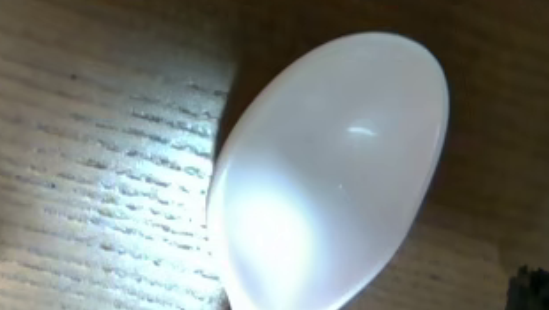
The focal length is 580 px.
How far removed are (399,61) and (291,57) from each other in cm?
1.6

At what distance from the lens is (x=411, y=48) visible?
0.083 metres

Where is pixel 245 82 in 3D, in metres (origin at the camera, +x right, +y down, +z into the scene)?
(-0.005, -0.011, 0.090)

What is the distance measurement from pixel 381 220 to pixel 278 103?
0.089 feet

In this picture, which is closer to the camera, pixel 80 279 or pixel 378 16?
pixel 378 16

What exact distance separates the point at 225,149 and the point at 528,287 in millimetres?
52

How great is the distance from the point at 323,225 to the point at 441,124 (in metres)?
0.025

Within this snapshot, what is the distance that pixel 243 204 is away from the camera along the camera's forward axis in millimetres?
93

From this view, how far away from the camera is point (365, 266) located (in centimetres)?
10.1

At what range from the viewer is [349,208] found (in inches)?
3.74

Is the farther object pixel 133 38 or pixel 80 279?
pixel 80 279

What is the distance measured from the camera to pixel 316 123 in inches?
3.42

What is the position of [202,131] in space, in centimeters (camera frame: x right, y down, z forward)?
(-1.2, -0.4, 9.4)

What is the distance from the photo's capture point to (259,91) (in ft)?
0.297

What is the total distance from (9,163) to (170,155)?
28 mm

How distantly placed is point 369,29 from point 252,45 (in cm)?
1.8

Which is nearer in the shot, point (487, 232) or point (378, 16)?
point (378, 16)

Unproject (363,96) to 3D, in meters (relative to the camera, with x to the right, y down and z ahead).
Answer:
(0.013, -0.009, 0.085)

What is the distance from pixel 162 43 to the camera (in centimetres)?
8.6

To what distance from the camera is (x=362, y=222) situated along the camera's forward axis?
9.7 cm

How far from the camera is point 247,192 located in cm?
9.2
